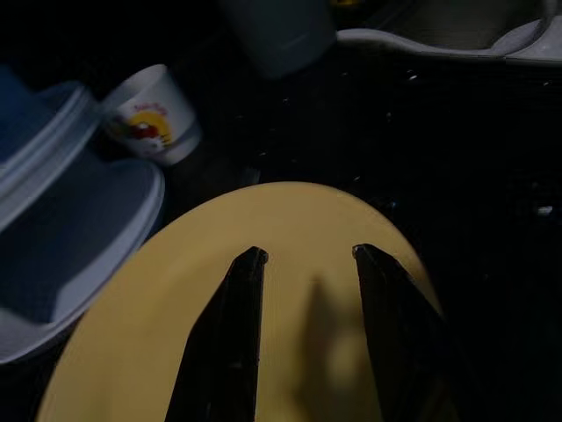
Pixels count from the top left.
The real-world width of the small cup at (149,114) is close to 3.1 inches.
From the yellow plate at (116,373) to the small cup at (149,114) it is 9.2 inches.
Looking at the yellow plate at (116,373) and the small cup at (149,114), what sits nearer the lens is the yellow plate.
